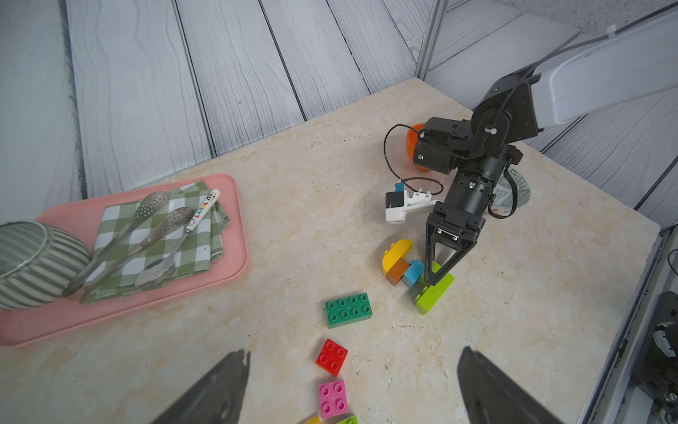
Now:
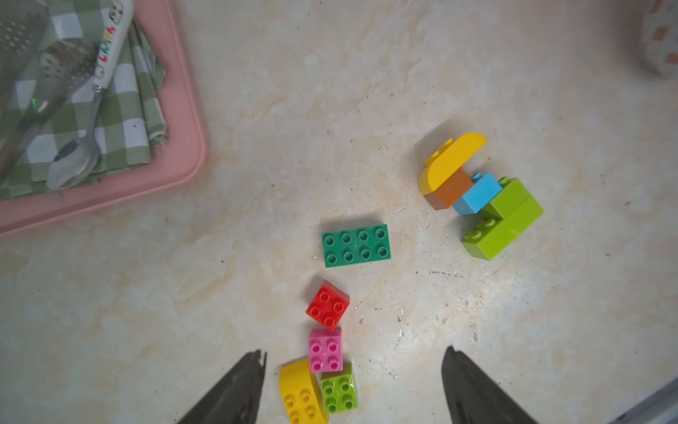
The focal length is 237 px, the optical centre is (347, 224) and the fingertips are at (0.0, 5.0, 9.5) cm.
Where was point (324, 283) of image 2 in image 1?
[328, 339]
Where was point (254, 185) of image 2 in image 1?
[277, 280]
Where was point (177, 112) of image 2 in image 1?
[231, 242]
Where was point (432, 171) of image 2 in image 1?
[384, 260]
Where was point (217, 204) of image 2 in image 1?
[250, 294]
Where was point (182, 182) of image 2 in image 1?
[229, 279]
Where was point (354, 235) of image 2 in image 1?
[346, 300]
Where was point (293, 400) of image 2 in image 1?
out of view
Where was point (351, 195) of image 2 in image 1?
[341, 281]
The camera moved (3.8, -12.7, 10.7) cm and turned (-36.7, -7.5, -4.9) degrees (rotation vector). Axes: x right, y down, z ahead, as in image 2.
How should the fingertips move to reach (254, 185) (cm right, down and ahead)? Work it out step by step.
Same point in image 1: (277, 280)
Lens distortion: small, but non-square pixels can throw off triangulation
Estimated depth ≈ 23.9 cm
Right of the camera ≈ -9.3 cm
Down from the camera ≈ -3.7 cm
From the fingertips = (right, down, depth) - fingertips = (-9.3, -3.7, 23.9) - (0.0, 5.0, 9.5) = (-9.3, -8.7, 14.4) cm
Between the fingers? no
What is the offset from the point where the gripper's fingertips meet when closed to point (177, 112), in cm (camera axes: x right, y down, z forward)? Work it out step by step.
Same point in image 1: (231, 242)
Lens distortion: small
Without the rotation = (231, 242) rotated by (36.7, 7.5, 4.9) degrees = (256, 67)
Disparity in x = 256 - 177 = 79 px
Pixels from centre = 256 - 347 = -91 px
Depth = (focal length · move right - pixels from centre · move ahead) / disparity = (237 · 3.8 - (-91) · 10.7) / 79 = (900.6 - (-973.7)) / 79 = 1874.3 / 79 = 23.7 cm
Right of the camera ≈ -17.0 cm
Down from the camera ≈ -10.6 cm
From the fingertips = (right, down, depth) - fingertips = (-17.0, -10.6, 23.7) - (0.0, 5.0, 9.5) = (-17.0, -15.6, 14.2) cm
Between the fingers? no
